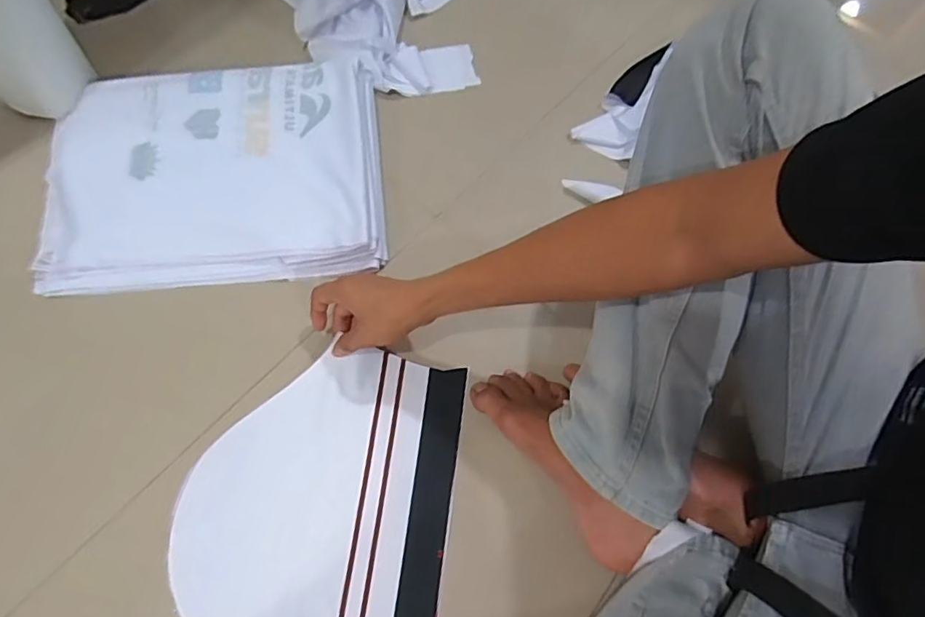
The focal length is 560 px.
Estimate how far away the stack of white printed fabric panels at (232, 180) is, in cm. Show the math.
Endpoints: (46, 192), (381, 164)
Actual size ≈ 39.6 cm
Size in pixels = √((381 − 46)² + (192 − 164)²) = 336 px
Distance from the camera = focal length × actual size ÷ size in pixels = 560 × 39.6 ÷ 336 = 66.0 cm
